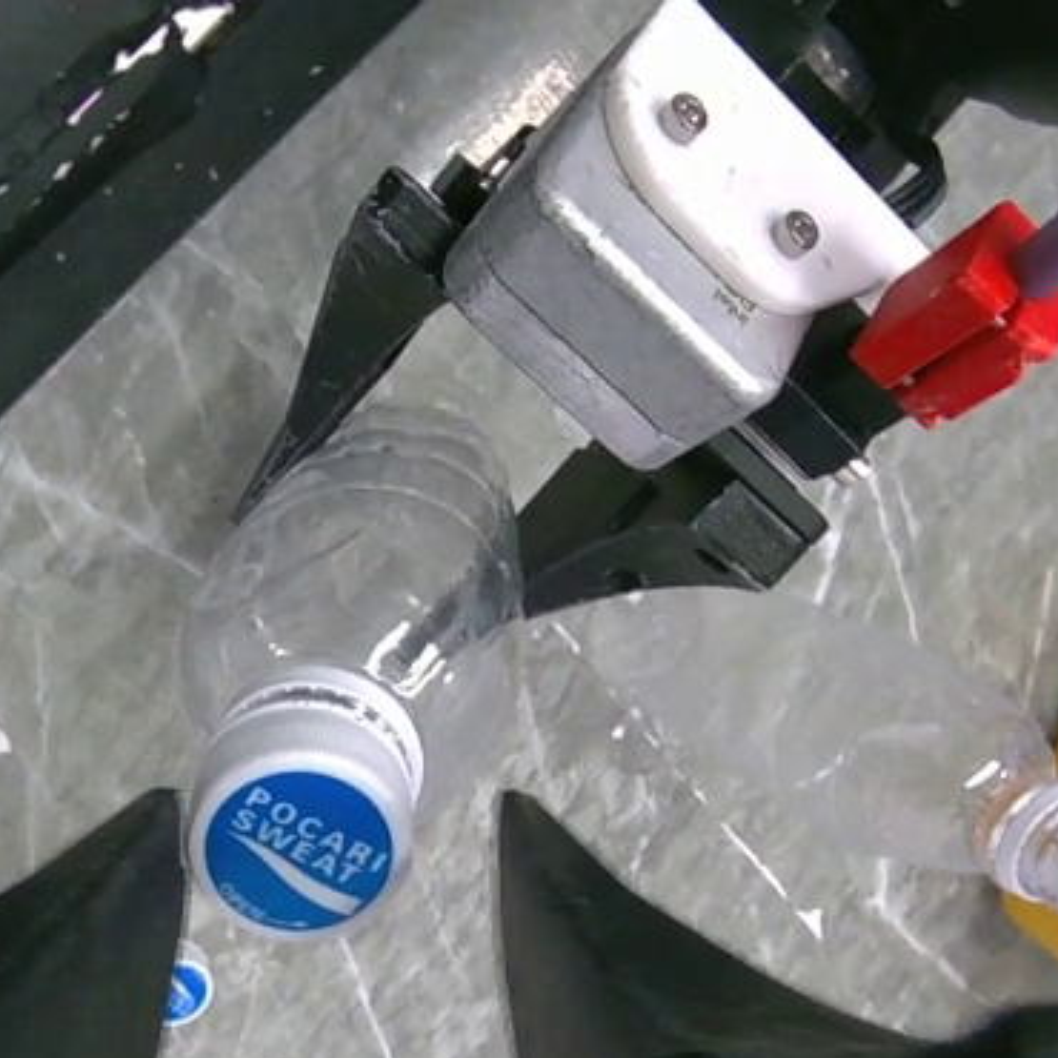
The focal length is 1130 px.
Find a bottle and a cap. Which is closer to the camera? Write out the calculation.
Bottle: at (338, 573), depth ≈ 18.5 cm
Cap: at (313, 764), depth ≈ 14.0 cm
Comparison: 14.0 < 18.5
Closer: cap
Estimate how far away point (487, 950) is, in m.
0.478
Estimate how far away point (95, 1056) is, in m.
0.103
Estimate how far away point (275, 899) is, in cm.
14.6
